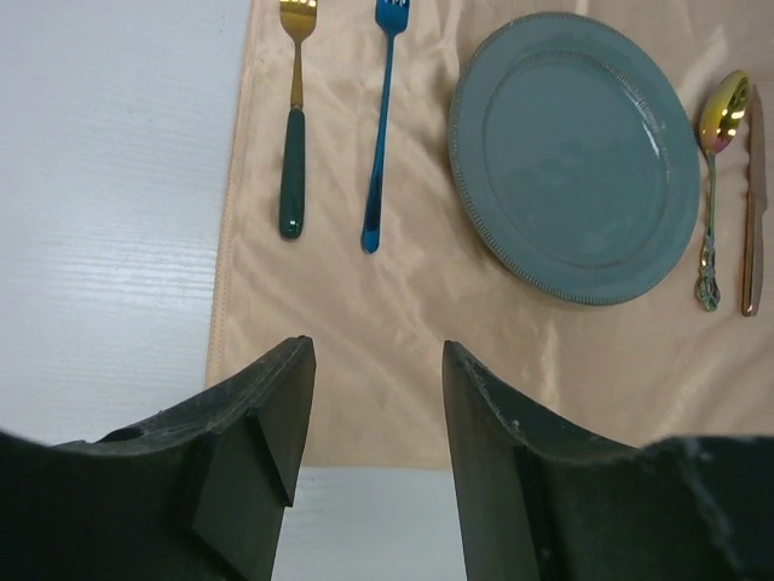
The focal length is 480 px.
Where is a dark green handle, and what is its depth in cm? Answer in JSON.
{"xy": [294, 166], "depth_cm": 29.0}
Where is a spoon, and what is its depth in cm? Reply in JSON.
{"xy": [723, 109], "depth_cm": 39.3}
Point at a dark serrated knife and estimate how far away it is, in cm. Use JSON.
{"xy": [756, 194], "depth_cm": 42.2}
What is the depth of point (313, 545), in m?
0.278
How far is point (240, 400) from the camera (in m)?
0.091
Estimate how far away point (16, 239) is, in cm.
24.8
